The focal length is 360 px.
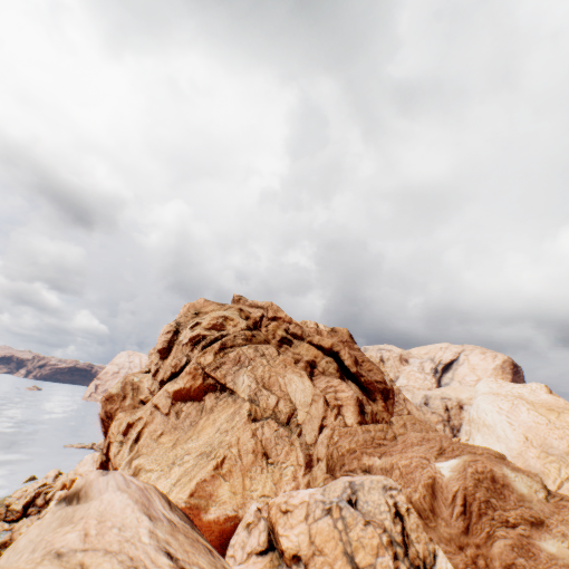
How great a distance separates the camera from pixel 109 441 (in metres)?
37.8

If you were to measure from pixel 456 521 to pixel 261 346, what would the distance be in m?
22.9

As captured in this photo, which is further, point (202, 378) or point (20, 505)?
point (20, 505)

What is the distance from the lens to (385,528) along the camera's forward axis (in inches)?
894

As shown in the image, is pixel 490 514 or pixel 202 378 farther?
pixel 202 378

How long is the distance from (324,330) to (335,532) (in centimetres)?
3306

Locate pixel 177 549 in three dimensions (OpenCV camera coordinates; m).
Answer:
(-0.99, 2.49, 3.15)

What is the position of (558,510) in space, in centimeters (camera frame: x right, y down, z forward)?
(1698, 1440, 2269)

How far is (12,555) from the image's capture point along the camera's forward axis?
349cm

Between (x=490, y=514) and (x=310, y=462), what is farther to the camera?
(x=310, y=462)

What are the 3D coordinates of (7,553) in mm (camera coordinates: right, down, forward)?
(-3098, 3052, 3686)

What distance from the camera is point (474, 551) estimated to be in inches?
869

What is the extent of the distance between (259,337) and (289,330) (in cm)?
468

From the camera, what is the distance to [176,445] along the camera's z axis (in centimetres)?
3175

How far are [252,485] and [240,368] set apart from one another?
11.4 meters

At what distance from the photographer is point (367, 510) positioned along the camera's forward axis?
78.6ft

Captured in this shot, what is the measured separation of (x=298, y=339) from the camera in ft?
150

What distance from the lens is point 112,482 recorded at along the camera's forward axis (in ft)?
12.4

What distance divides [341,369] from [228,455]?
67.1 ft

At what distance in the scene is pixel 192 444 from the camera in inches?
1239

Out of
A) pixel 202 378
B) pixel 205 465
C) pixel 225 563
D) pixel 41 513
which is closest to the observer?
pixel 225 563

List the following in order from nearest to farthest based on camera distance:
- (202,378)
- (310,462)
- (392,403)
1. (310,462)
2. (202,378)
3. (392,403)

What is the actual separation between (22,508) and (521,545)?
66.6 meters
